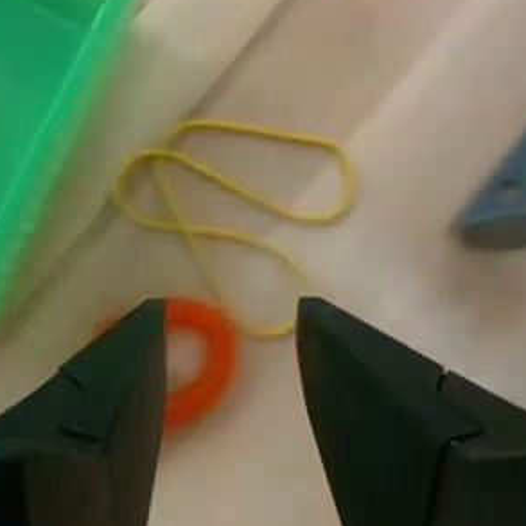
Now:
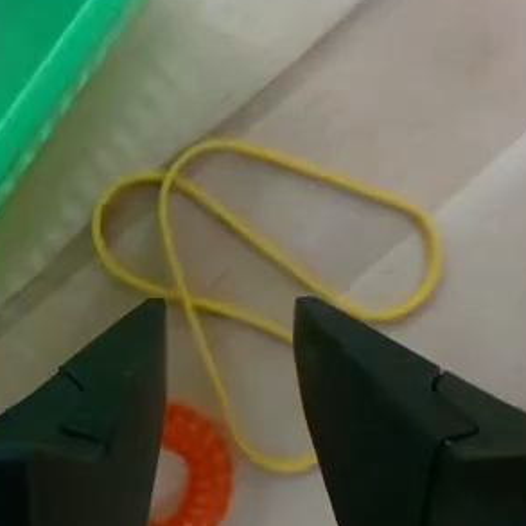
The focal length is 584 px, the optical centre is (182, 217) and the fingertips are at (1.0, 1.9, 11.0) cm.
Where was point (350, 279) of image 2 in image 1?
[293, 198]
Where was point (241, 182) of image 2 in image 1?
[211, 146]
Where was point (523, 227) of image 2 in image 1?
[408, 146]
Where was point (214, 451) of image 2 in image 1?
[219, 327]
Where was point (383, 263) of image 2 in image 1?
[314, 184]
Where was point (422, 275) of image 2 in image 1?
[342, 189]
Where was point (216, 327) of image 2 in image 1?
[209, 244]
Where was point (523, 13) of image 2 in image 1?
[385, 1]
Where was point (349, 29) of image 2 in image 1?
[267, 35]
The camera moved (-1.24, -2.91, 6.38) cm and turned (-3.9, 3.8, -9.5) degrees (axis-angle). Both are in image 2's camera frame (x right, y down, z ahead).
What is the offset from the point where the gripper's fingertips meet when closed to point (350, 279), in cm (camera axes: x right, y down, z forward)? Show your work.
Match in image 1: (293, 198)
Lens distortion: small
With the camera's turn undone = (293, 198) rotated by (3.9, -3.8, 9.5) degrees = (259, 174)
Parallax in y = 174 − 279 = -105 px
Pixels from centre = 174 − 217 = -43 px
Depth = (focal length × move down − pixels from centre × move ahead) ÷ parallax = (584 × (-2.91) − (-43) × 6.38) ÷ (-105) = (-1699.44 − (-274.34)) ÷ (-105) = -1425.1 ÷ (-105) = 13.6 cm
Right of the camera = (x − centre x) × depth ÷ focal length = (350 − 182) × 13.6 ÷ 584 = 3.9 cm
Down from the camera = (y − centre y) × depth ÷ focal length = (279 − 217) × 13.6 ÷ 584 = 1.4 cm
From the fingertips = (right, down, depth) − fingertips = (3.9, 1.4, 13.6) − (1.0, 1.9, 11.0) = (2.9, -0.5, 2.6) cm
Between the fingers? no
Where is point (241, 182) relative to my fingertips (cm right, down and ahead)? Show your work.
Match in image 1: (211, 146)
Lens distortion: small
With the camera's turn undone = (211, 146) rotated by (3.9, -3.8, 9.5) degrees = (187, 108)
Parallax in y = 108 − 182 = -74 px
Pixels from centre = 108 − 217 = -109 px
Depth = (focal length × move down − pixels from centre × move ahead) ÷ parallax = (584 × (-2.91) − (-109) × 6.38) ÷ (-74) = (-1699.44 − (-695.42)) ÷ (-74) = -1004.02 ÷ (-74) = 13.6 cm
Right of the camera = (x − centre x) × depth ÷ focal length = (241 − 182) × 13.6 ÷ 584 = 1.4 cm
Down from the camera = (y − centre y) × depth ÷ focal length = (182 − 217) × 13.6 ÷ 584 = -0.8 cm
From the fingertips = (right, down, depth) − fingertips = (1.4, -0.8, 13.6) − (1.0, 1.9, 11.0) = (0.4, -2.7, 2.6) cm
Between the fingers? no
